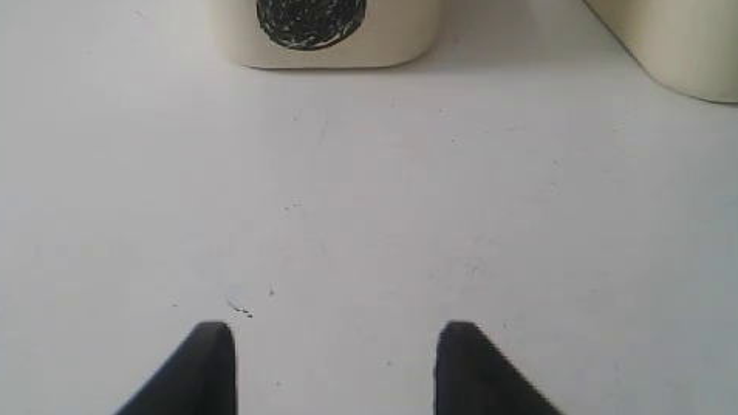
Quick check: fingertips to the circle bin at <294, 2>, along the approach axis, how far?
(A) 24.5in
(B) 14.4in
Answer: (B) 14.4in
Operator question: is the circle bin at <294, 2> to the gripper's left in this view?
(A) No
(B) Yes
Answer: (B) Yes
